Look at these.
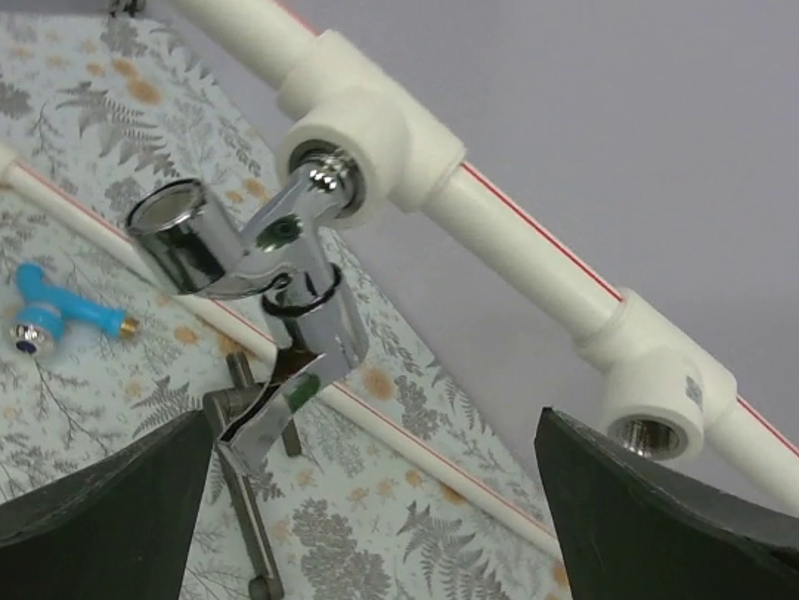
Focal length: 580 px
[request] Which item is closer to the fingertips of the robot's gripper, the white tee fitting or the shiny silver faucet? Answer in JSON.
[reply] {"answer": "shiny silver faucet"}
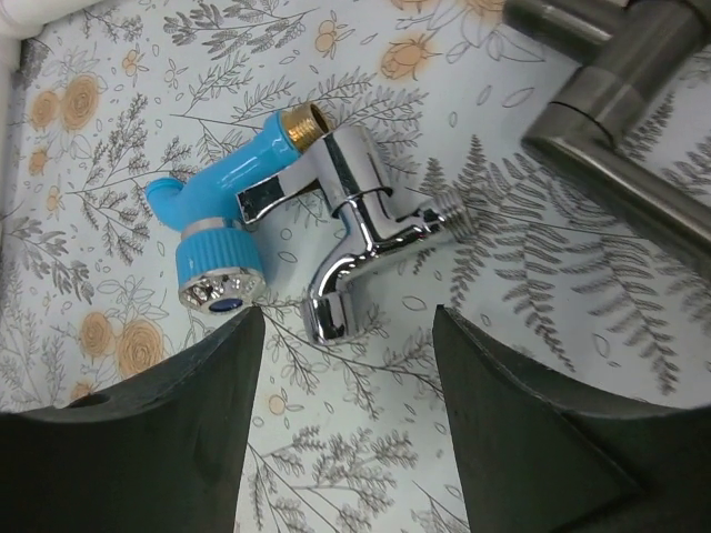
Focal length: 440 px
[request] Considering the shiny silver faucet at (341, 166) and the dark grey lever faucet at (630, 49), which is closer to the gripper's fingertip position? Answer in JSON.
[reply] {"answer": "shiny silver faucet"}
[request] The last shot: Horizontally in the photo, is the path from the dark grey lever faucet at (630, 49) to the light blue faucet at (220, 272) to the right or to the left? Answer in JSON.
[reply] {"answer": "left"}
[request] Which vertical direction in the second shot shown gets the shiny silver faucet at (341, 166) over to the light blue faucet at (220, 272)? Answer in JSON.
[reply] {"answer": "down"}
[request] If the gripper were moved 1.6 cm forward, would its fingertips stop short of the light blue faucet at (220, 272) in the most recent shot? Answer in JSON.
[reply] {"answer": true}
